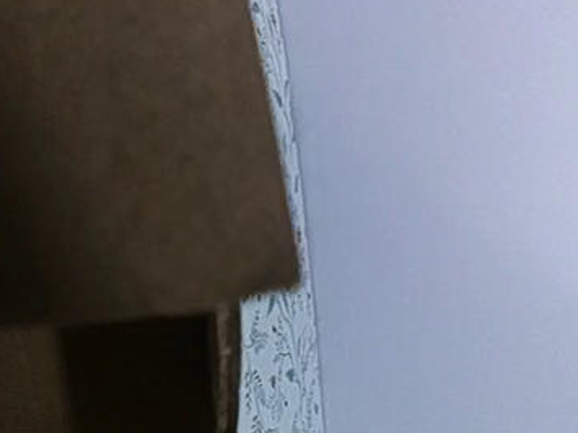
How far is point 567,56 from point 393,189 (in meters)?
0.26

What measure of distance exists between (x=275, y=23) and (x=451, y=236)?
12.22 inches

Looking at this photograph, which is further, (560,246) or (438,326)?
(438,326)

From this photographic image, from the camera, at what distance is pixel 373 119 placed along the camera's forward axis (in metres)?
0.62

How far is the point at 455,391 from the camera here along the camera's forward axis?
2.125ft

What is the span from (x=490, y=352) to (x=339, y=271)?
212mm

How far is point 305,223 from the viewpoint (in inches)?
25.65

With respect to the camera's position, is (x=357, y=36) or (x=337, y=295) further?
(x=337, y=295)

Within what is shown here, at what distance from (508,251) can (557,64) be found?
218mm

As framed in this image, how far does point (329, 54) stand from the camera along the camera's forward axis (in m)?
0.62

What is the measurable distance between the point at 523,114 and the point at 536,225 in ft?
0.41

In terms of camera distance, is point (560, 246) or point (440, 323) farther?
point (440, 323)

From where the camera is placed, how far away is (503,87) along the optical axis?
0.58 meters

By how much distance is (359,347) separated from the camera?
2.184 ft

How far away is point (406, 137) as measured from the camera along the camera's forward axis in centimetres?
61.3

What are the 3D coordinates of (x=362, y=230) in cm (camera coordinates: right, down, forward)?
(8.5, 1.6, 64.2)

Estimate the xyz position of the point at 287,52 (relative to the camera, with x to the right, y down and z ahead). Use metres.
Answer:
(0.000, -0.189, 0.625)

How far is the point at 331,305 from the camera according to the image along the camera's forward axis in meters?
0.66

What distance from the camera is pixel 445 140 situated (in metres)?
0.60

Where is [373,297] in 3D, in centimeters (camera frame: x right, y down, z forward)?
(10.1, 9.5, 65.1)

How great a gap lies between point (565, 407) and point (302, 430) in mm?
338
